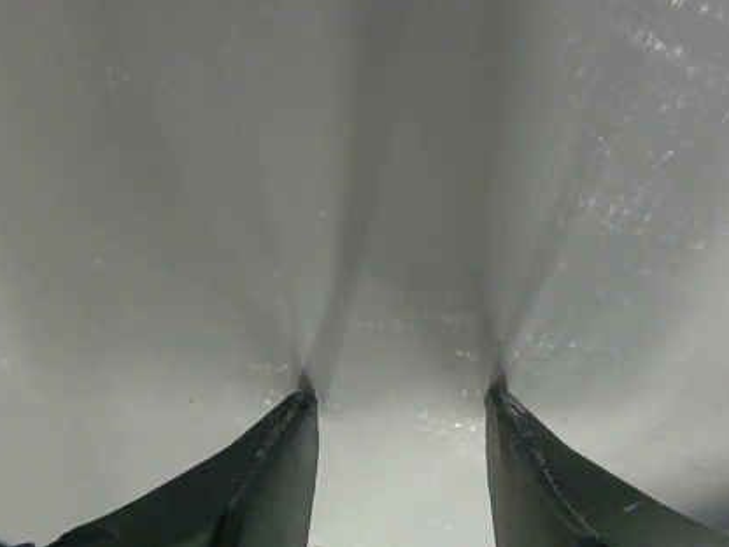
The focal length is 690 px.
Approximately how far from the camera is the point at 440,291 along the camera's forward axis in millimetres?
128

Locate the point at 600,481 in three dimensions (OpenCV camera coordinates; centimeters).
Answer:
(3.2, 2.8, 9.1)

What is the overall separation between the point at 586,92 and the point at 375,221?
0.039m

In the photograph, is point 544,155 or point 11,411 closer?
point 544,155

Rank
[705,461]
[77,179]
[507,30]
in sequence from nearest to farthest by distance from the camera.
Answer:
1. [507,30]
2. [77,179]
3. [705,461]

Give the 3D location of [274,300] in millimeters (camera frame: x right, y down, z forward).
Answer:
(-17, 5, 132)

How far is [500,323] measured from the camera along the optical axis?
132 mm

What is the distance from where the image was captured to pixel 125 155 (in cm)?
11.3

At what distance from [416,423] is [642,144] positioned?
79mm

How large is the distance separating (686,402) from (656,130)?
0.069 meters

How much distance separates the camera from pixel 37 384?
0.501 feet

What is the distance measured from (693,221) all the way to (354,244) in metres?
0.058

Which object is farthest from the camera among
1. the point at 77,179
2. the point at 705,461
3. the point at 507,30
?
the point at 705,461

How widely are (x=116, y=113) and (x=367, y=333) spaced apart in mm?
60

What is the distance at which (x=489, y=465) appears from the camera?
14.3 centimetres

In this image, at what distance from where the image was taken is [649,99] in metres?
0.100

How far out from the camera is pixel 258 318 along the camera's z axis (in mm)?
135

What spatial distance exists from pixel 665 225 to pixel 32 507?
0.176m

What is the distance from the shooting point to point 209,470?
0.321ft

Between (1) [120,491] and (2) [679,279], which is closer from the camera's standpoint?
(2) [679,279]

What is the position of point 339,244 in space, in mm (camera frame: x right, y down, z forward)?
(-4, -5, 122)

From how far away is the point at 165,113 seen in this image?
10.8cm

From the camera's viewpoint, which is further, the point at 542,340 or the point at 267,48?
the point at 542,340
